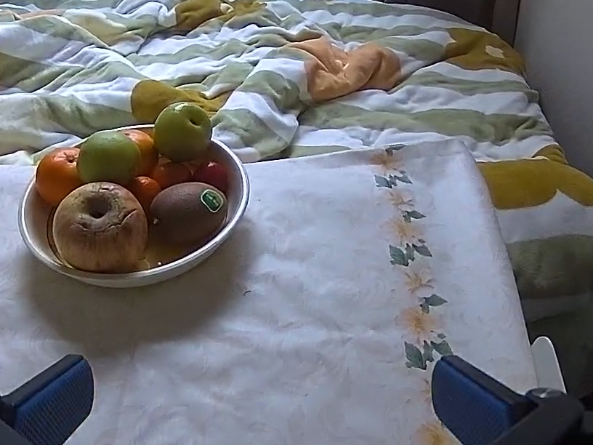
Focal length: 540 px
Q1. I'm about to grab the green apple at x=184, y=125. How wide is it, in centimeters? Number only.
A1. 5.0

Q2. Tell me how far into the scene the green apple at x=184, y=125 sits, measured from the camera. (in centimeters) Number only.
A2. 45.1

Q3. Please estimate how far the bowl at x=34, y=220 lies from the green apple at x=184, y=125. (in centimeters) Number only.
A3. 15.1

